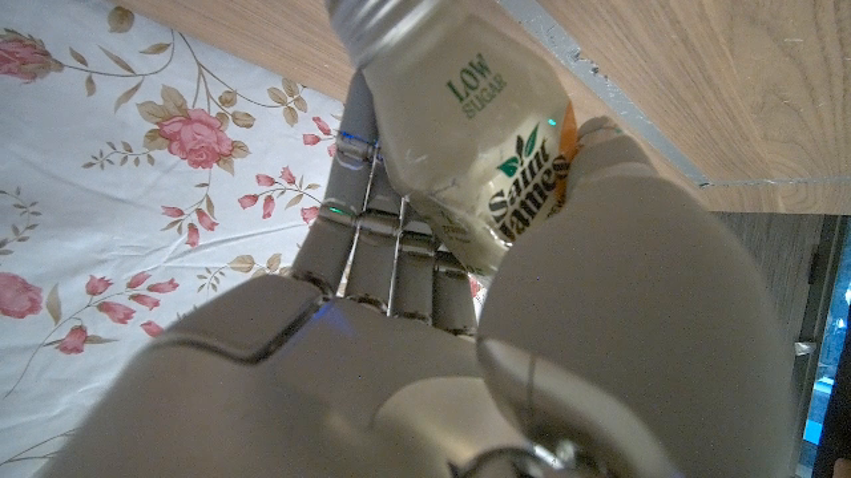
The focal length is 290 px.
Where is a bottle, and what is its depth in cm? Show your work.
Location: (464, 120)
Opposite edges: (382, 147), (559, 81)
Size in pixels = sqrt((559 - 382)^2 + (147 - 81)^2) = 189 px
Physical size: about 5.7 cm
Distance from the camera = focal length * physical size / size in pixels = 290 * 5.7 / 189 = 8.7 cm
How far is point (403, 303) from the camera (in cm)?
10.8
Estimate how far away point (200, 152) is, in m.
0.310
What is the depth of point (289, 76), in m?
0.325
